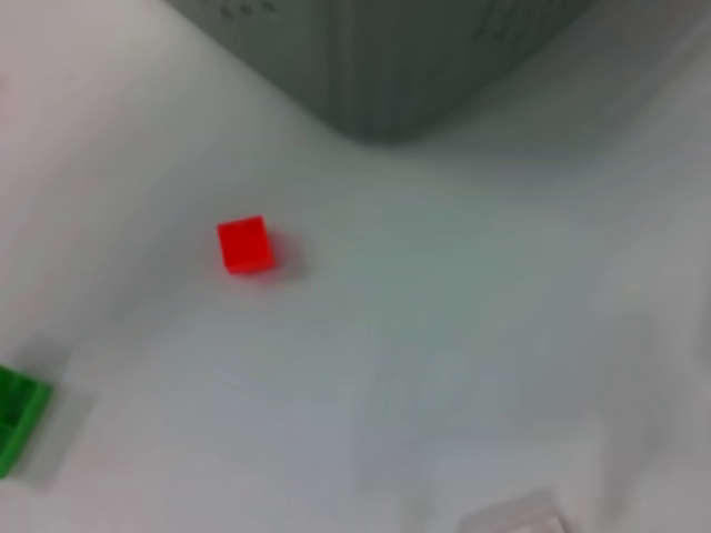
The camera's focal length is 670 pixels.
Prompt: How far is the red block seen at (246, 245) away from pixel (584, 22), in cm? Tell me briefly.
Response: Looks like 15.7 centimetres.

Prompt: camera distance: pixel (98, 84) less than the green block seen at (17, 422)? Answer yes or no.
Response: No

Prompt: I'm trying to tell which is farther from the camera, pixel (62, 496) or pixel (584, 22). Answer in a sentence.
Response: Pixel (584, 22), it's more distant.

Prompt: what is distance between pixel (218, 254) and the green block seen at (17, 422)
Measure in cm. Answer in a sentence.
Response: They're about 8.1 centimetres apart.

